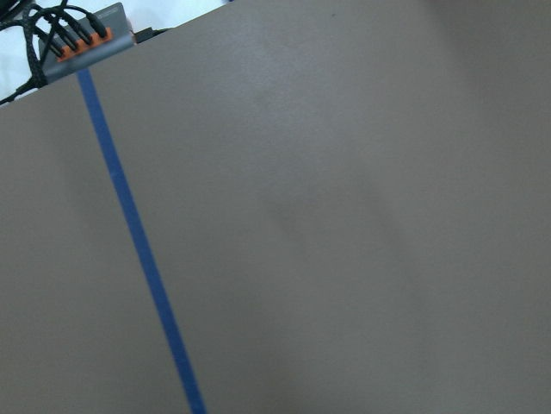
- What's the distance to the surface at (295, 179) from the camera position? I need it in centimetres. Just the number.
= 27.7
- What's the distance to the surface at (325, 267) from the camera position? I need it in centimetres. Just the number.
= 26.9
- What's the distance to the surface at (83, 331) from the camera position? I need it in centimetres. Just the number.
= 27.6
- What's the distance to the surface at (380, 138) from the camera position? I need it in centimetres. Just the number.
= 27.6
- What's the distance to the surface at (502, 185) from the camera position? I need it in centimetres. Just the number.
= 26.6
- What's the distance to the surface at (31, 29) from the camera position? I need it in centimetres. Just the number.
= 32.3
